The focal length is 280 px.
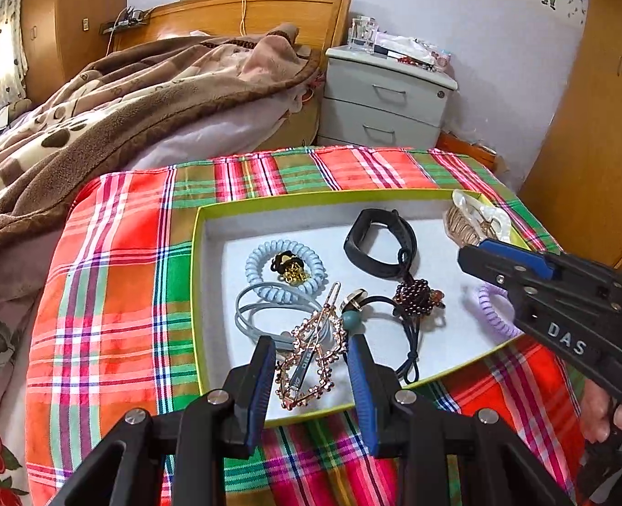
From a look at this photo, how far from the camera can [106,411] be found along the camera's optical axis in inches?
4.41

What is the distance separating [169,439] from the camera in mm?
60

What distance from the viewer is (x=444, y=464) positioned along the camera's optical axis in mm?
47

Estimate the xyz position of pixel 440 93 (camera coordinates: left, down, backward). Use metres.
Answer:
(-0.383, -0.482, -0.677)

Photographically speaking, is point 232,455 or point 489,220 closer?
point 232,455

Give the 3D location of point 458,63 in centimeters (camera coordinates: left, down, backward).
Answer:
(-64.4, -84.5, -90.4)

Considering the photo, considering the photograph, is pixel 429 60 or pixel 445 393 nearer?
pixel 445 393

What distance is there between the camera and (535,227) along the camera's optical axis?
0.288m

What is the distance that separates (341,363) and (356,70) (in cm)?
83.0

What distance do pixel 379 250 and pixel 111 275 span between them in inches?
8.40

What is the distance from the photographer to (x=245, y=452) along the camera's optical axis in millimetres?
62

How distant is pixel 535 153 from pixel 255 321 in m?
1.512

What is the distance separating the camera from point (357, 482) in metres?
0.108

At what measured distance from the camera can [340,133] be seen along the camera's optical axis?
0.864 meters

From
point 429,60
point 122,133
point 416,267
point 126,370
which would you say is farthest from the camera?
point 429,60

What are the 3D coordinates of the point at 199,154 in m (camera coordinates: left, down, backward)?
(0.189, -0.170, -0.434)

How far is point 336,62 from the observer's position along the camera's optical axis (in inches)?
27.60

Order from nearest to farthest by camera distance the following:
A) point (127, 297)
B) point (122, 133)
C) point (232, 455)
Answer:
1. point (232, 455)
2. point (127, 297)
3. point (122, 133)

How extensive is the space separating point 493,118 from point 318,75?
0.840 meters

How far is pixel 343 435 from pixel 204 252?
0.147 meters

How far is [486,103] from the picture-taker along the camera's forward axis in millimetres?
966

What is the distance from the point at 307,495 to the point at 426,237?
8.72 inches
